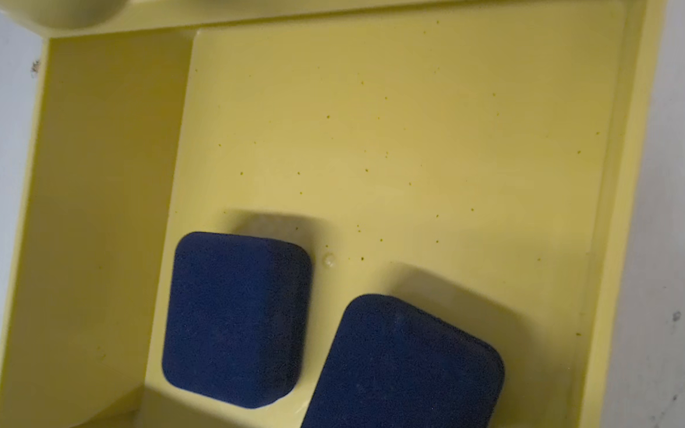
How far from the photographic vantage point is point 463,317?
124 millimetres

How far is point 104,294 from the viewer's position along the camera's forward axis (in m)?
0.177

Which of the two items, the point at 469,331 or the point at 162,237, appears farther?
the point at 162,237

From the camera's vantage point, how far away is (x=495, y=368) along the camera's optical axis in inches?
4.12

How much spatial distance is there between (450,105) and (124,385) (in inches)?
7.06

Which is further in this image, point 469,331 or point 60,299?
point 60,299

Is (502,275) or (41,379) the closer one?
(502,275)

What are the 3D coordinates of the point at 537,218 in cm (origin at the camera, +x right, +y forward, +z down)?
(6.3, 11.8, 0.1)

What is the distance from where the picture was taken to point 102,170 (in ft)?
0.577

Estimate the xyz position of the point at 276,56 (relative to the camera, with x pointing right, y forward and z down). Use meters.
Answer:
(-0.026, 0.180, -0.061)

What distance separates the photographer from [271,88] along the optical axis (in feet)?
0.586

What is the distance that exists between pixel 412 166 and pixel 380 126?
0.020 metres

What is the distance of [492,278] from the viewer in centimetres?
12.2

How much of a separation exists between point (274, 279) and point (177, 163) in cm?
8.8

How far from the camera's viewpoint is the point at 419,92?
14.5 cm

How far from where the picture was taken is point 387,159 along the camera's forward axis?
0.483ft

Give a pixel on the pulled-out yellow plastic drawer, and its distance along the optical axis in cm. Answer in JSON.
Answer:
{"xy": [97, 237], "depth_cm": 17.5}

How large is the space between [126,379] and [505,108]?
19.1 cm
